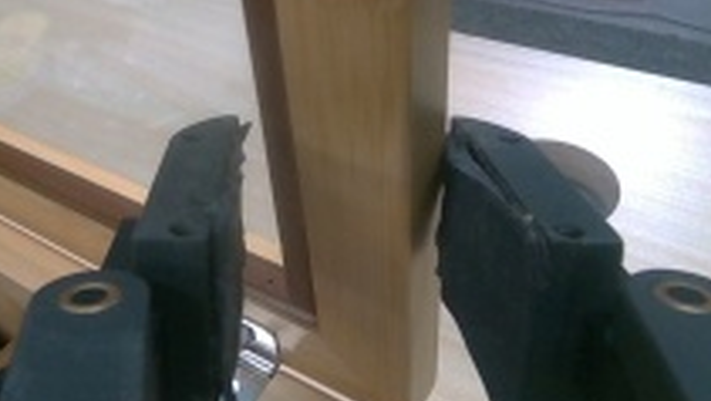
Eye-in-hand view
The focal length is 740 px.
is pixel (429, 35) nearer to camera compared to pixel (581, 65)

Yes.

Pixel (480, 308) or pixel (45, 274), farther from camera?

Pixel (45, 274).

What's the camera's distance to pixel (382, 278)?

97 millimeters.

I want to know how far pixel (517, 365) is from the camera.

80 millimeters.

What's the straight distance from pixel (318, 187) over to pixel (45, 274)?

103 millimeters.

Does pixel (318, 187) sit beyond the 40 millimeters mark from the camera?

Yes.

